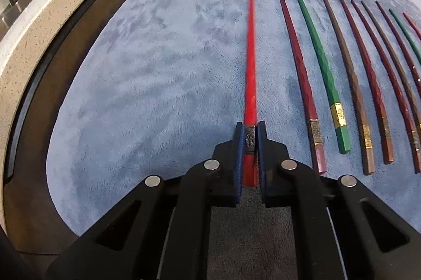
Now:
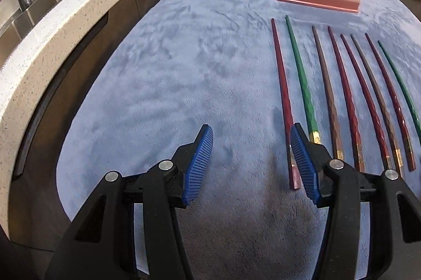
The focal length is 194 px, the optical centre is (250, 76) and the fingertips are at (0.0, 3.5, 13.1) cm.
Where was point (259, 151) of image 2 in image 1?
[275, 128]
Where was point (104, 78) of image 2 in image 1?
[91, 57]
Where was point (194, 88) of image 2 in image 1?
[192, 57]
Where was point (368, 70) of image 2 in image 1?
[384, 38]
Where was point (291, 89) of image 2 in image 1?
[306, 56]
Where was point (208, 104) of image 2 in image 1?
[210, 75]
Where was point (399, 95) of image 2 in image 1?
[417, 66]
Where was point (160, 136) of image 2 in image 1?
[154, 117]
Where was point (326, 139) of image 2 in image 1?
[350, 111]
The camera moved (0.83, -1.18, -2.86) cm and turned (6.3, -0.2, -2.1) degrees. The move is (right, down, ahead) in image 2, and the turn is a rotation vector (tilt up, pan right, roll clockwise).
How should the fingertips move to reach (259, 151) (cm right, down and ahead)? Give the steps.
Same point in image 1: (275, 128)
Lens distortion: small
Without the rotation = (275, 128) rotated by (-6.3, 0.2, 2.1) degrees = (274, 153)
Shift in x = 274 − 259 = 15 px
Pixels from centre = 274 − 250 = 24 px
Depth = (focal length × move right − pixels from centre × move ahead) ÷ shift = (194 × 0.83 − 24 × (-2.86)) ÷ 15 = (161.02 − (-68.64)) ÷ 15 = 229.66 ÷ 15 = 15.3 cm
Right of the camera ≈ 0.8 cm
Down from the camera ≈ 6.2 cm
From the fingertips = (right, down, depth) − fingertips = (0.8, 6.2, 15.3) − (0.0, 3.5, 13.1) = (0.8, 2.7, 2.2) cm
Is that point where the fingertips would close? no
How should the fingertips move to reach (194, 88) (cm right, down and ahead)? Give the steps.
Same point in image 1: (192, 57)
Lens distortion: small
Without the rotation = (192, 57) rotated by (-6.3, 0.2, 2.1) degrees = (193, 76)
Shift in y = 76 − 88 = -12 px
Pixels from centre = 76 − 76 = 0 px
Depth = (focal length × move down − pixels from centre × move ahead) ÷ shift = (194 × (-1.18) − 0 × (-2.86)) ÷ (-12) = (-228.92 − 0) ÷ (-12) = -228.92 ÷ (-12) = 19.1 cm
Right of the camera ≈ -5.7 cm
Down from the camera ≈ 1.1 cm
From the fingertips = (right, down, depth) − fingertips = (-5.7, 1.1, 19.1) − (0.0, 3.5, 13.1) = (-5.7, -2.4, 6.0) cm
Is that point where the fingertips would close? no
